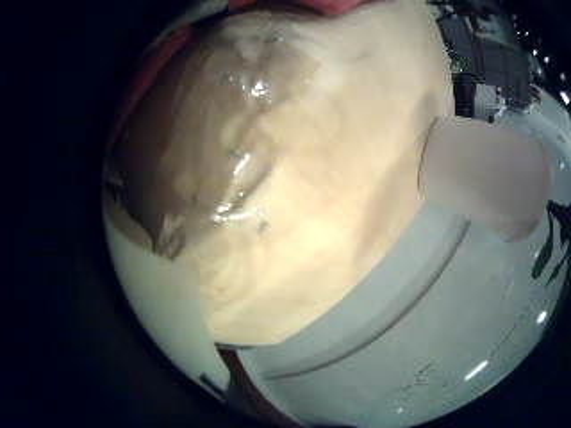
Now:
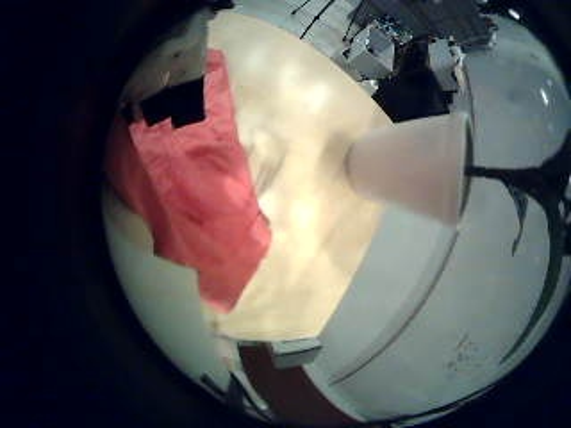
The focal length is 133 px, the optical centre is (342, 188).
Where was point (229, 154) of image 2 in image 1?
moved
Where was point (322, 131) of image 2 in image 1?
[426, 79]
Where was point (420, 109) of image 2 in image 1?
hidden
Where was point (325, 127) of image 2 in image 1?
[429, 79]
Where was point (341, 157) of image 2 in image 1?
[427, 122]
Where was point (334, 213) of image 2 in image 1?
[395, 189]
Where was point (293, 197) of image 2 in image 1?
[374, 127]
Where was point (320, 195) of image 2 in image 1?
[398, 151]
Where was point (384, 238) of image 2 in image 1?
hidden
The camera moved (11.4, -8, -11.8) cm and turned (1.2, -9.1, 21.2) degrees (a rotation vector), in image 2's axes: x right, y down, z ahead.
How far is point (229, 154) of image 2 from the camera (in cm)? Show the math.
In image 1: it moved, so can't triangulate
Depth by eye ≈ 11.8 cm
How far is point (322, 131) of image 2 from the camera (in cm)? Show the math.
In image 1: (426, 79)
Lens distortion: too large to triangulate
Depth by eye ≈ 24.1 cm
